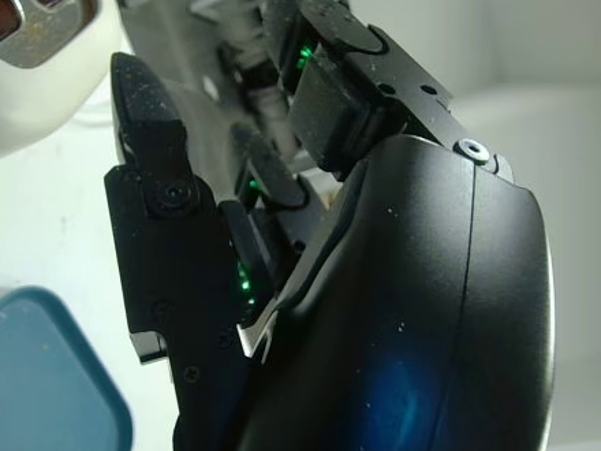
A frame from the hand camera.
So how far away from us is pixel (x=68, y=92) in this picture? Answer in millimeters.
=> 115
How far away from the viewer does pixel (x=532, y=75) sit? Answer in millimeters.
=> 3515
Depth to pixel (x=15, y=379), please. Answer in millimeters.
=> 243
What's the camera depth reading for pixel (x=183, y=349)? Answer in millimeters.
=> 69
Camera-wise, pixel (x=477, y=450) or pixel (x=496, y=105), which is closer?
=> pixel (x=477, y=450)
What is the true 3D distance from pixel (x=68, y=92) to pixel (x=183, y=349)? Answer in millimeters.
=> 90
